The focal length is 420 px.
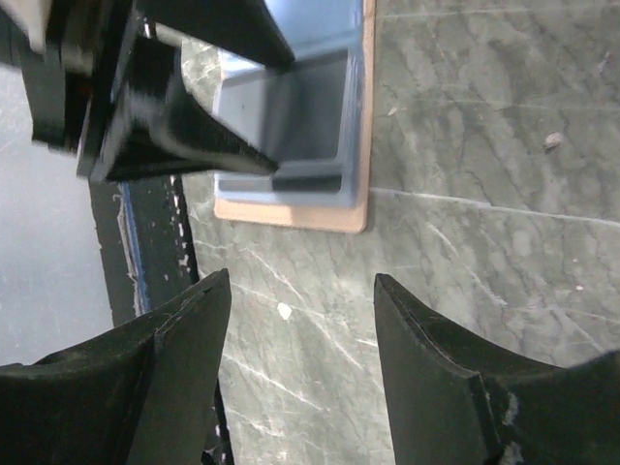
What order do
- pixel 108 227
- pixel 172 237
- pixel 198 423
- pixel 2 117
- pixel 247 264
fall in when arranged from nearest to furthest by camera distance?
1. pixel 198 423
2. pixel 247 264
3. pixel 172 237
4. pixel 108 227
5. pixel 2 117

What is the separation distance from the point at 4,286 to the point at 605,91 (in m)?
0.634

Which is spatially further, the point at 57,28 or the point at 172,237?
the point at 172,237

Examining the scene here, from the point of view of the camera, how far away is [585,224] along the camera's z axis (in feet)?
0.496

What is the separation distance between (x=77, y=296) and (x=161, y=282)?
14.1cm

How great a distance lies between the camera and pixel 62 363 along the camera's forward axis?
0.070 metres

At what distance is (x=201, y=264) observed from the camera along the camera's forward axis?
11.36 inches

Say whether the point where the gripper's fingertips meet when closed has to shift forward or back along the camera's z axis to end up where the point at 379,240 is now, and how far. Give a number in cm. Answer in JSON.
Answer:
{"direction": "forward", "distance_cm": 5.4}

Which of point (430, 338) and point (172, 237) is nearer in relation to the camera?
point (430, 338)

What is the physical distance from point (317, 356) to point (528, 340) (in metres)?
0.110

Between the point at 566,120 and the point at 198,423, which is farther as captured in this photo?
the point at 566,120

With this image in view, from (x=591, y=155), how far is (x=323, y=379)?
16.7 centimetres

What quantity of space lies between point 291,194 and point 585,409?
18.9cm

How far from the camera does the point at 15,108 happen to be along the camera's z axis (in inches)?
17.92

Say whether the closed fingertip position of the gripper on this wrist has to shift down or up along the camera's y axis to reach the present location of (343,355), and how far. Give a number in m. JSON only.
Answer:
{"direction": "down", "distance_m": 0.047}

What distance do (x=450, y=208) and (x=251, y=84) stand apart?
0.124 meters

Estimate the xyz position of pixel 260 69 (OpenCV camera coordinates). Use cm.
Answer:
(-2.6, -8.7, 22.2)

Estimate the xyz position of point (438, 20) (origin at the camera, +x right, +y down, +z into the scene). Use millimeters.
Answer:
(55, -90, 177)

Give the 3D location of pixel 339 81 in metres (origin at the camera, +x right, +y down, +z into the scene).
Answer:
(0.014, -0.070, 0.194)

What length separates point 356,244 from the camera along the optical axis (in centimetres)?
21.2

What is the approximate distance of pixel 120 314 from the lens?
35.1 cm

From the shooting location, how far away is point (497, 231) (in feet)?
0.559

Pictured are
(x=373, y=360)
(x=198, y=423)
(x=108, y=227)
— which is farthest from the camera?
(x=108, y=227)

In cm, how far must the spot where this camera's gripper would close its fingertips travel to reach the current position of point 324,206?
7.2

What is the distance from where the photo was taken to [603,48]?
143 millimetres

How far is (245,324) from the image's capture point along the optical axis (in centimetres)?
26.7

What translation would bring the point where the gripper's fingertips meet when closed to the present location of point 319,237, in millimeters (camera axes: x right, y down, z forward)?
(9, -15, 76)
